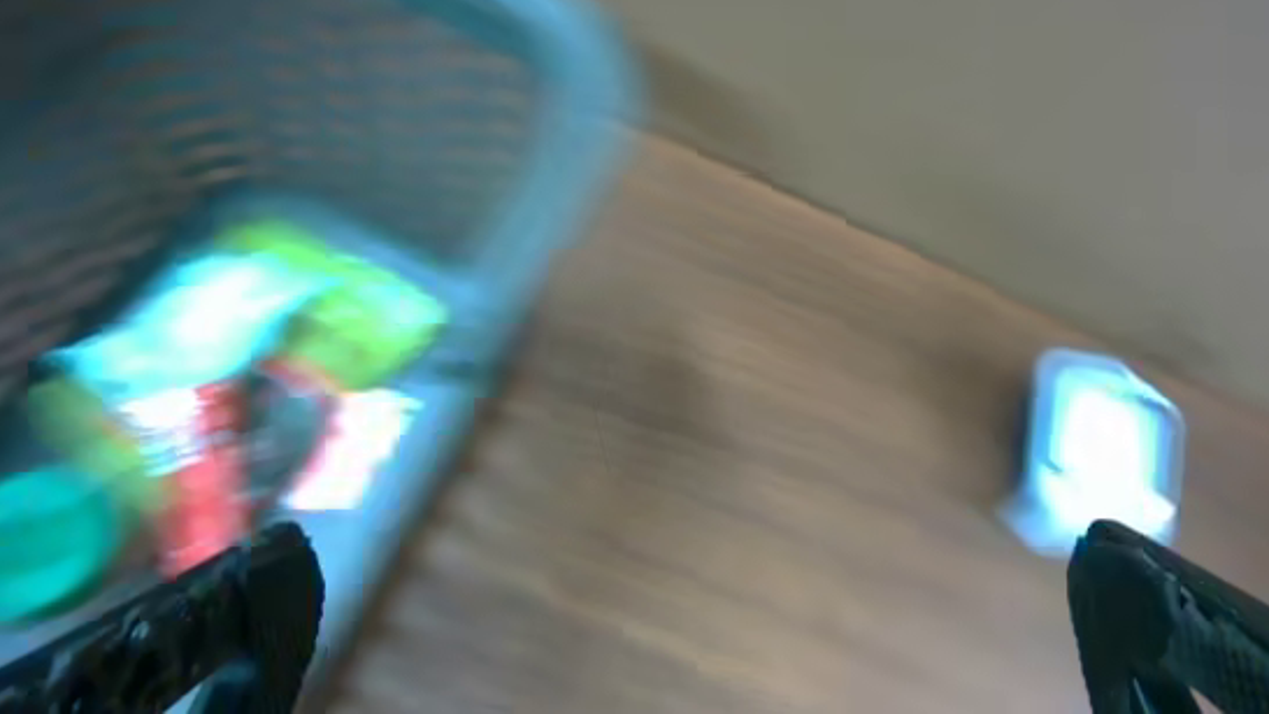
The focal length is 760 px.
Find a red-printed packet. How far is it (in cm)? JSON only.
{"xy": [231, 447], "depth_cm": 42.5}
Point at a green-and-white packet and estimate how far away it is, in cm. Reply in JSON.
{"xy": [247, 319], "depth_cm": 46.2}
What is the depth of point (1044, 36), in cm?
45.0
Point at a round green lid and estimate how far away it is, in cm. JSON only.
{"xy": [22, 540], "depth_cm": 39.9}
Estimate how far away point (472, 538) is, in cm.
48.6
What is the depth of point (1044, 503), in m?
0.542
